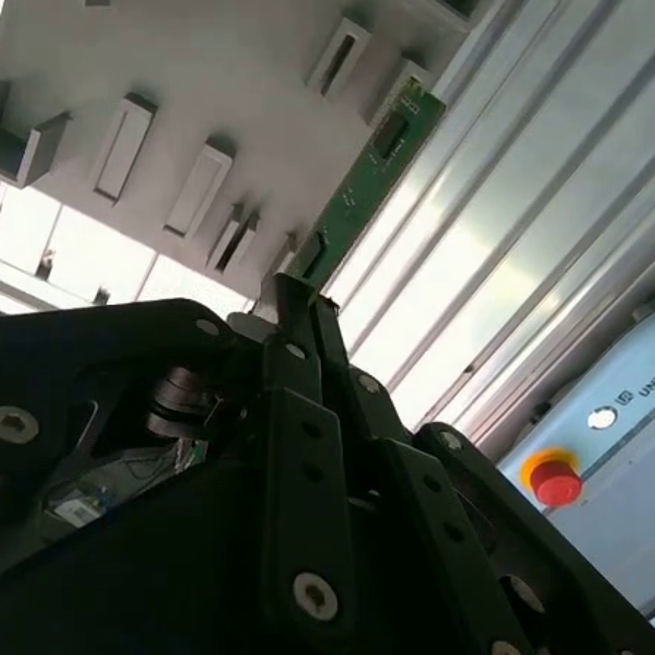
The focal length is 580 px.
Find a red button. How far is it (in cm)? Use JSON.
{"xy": [556, 482], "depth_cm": 36.2}
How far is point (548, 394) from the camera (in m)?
0.397
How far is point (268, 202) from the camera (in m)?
0.330
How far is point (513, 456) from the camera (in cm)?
38.3
